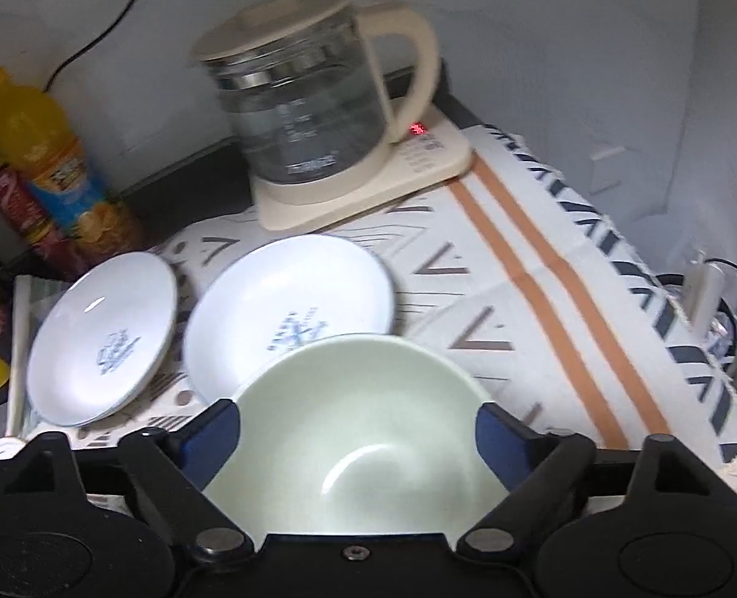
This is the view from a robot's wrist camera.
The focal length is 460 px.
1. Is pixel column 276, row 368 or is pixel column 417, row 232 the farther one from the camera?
Pixel column 417, row 232
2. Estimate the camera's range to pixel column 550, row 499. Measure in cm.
6.7 centimeters
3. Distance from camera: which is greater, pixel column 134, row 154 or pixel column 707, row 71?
Pixel column 707, row 71
